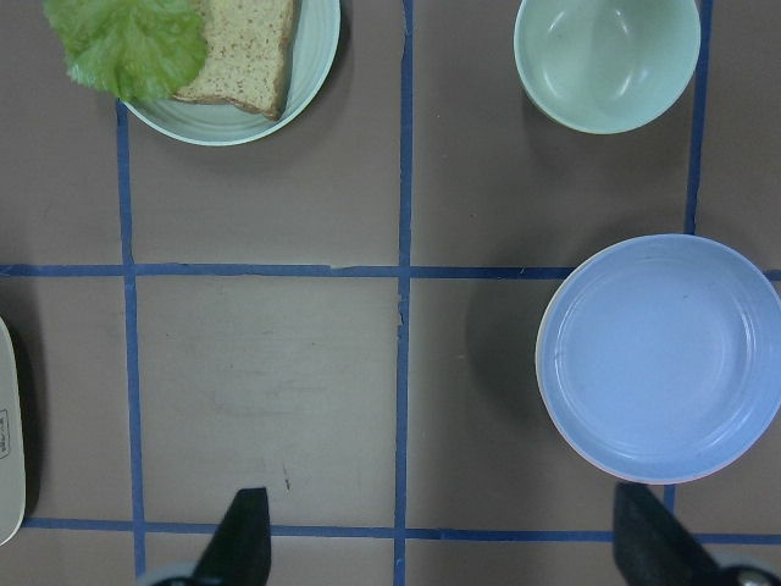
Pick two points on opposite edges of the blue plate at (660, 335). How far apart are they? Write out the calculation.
Real span ≈ 20.4 cm
Opposite edges: (658, 236), (658, 482)
Span in pixels = 482 − 236 = 246 px
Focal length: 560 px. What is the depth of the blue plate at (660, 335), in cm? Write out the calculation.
Distance = focal length × real span ÷ span in pixels = 560 × 20.4 ÷ 246 = 46.4 cm
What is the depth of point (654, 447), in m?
0.493
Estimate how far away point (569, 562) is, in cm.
52.1
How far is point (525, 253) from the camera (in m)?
0.490
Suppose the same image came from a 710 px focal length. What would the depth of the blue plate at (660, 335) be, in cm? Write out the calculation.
Distance = focal length × real span ÷ span in pixels = 710 × 20.4 ÷ 246 = 58.9 cm
